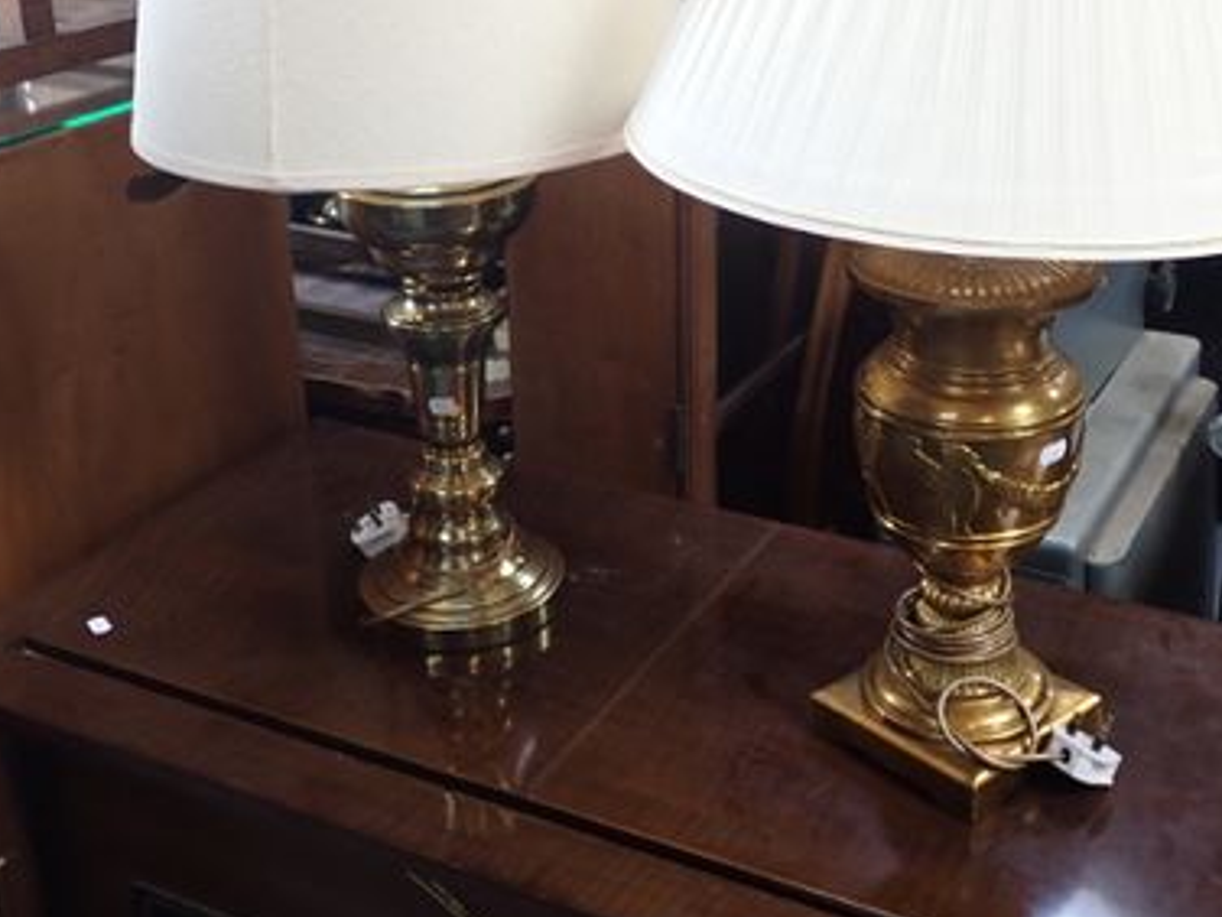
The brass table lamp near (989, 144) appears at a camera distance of 155.0 centimeters.
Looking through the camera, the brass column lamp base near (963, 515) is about 174.0 centimeters away.
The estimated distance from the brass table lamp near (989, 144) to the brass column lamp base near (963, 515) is 30.7 centimeters.
